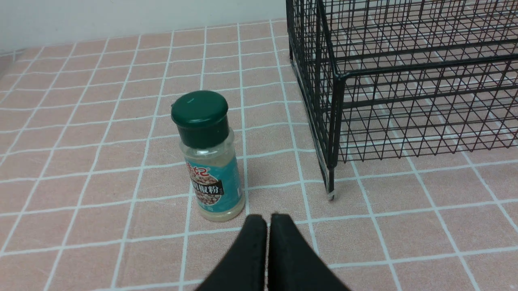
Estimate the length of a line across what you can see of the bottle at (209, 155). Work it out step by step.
Physical span ≈ 3.4 cm
Opposite edges: (185, 163), (234, 148)
Apparent span = √((234 − 185)² + (163 − 148)²) = 51 px
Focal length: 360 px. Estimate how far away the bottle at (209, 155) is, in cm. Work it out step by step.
Depth = focal length × physical span / apparent span = 360 × 3.4 / 51 = 24.0 cm
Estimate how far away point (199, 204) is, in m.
0.29
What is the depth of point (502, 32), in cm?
46.9
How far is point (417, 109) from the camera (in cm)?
36.7
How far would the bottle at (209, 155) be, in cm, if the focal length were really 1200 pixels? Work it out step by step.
Depth = focal length × physical span / apparent span = 1200 × 3.4 / 51 = 80.0 cm
